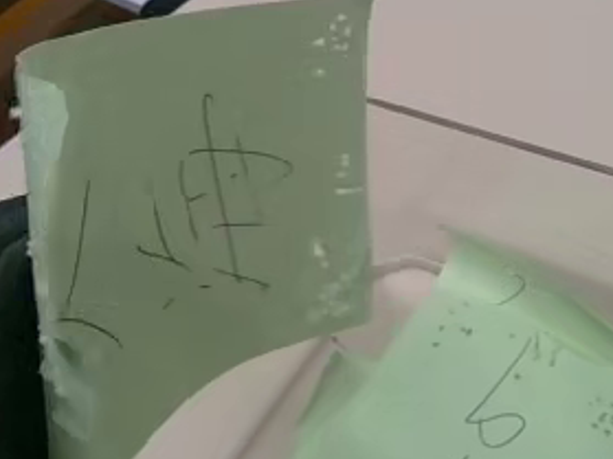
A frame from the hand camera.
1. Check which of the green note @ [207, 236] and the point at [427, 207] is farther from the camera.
the point at [427, 207]
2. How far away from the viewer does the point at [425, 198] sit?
26 centimeters
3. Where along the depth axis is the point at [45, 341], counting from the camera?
8 centimeters
